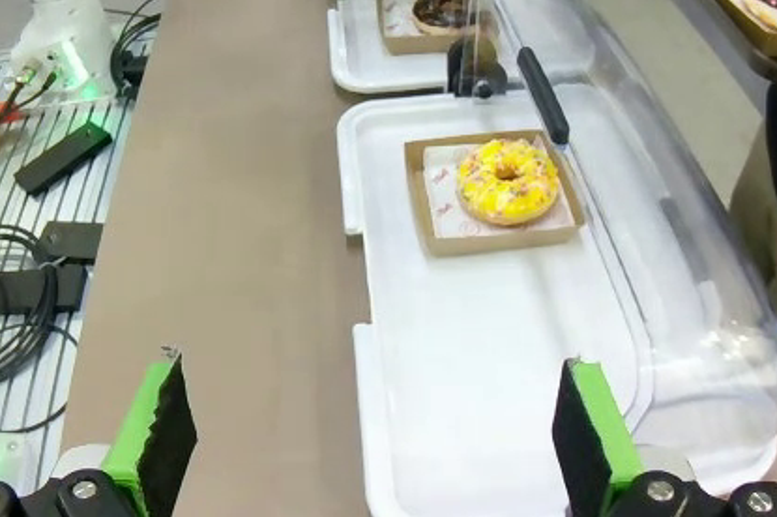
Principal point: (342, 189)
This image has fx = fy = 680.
Question: What would the coordinates of the yellow donut be in the camera's reference frame (x forward, y right, z up), in inches?
Answer: (23.6, 6.0, 0.2)

